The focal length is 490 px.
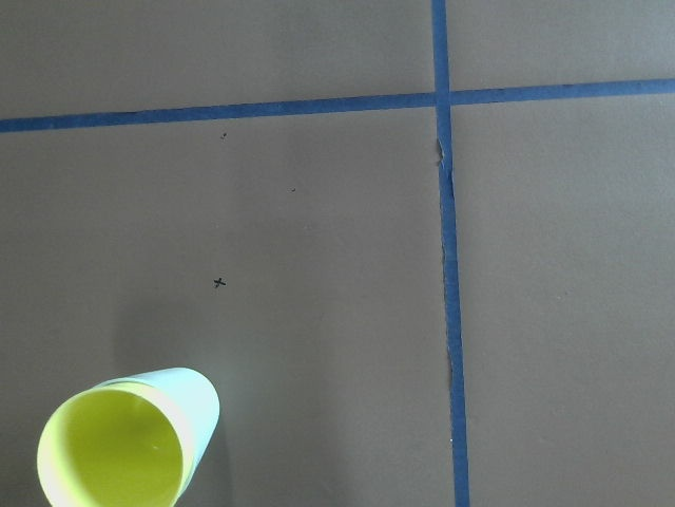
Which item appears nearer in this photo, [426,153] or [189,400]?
[189,400]

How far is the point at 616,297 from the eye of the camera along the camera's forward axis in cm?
33.7

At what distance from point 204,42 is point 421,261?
22.2cm

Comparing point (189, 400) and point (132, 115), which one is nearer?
point (189, 400)

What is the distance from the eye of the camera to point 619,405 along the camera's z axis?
1.098ft

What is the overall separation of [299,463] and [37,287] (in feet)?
0.741

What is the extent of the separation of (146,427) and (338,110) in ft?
0.845

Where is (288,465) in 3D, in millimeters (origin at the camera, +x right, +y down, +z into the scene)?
(-35, 149, 342)

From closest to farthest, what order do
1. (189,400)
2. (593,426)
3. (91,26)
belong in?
(189,400) < (593,426) < (91,26)

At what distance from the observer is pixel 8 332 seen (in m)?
0.352

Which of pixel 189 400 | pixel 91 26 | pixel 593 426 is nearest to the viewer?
pixel 189 400

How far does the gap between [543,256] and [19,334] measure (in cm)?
37.8

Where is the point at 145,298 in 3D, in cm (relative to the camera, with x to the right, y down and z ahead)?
(-13.9, 3.3, 34.9)

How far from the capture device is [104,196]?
1.156 ft

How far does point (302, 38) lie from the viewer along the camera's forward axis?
35.1 centimetres

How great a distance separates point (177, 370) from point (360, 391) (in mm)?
125

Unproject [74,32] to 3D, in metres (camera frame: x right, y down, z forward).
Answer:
(-0.194, -0.161, 0.357)

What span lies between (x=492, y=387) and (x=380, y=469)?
0.316 ft

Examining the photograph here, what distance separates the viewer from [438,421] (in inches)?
13.34

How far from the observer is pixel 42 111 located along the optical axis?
1.169ft

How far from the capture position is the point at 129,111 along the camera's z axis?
1.161ft

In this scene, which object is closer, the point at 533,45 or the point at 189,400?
the point at 189,400

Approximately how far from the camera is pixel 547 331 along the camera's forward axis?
33.8 cm
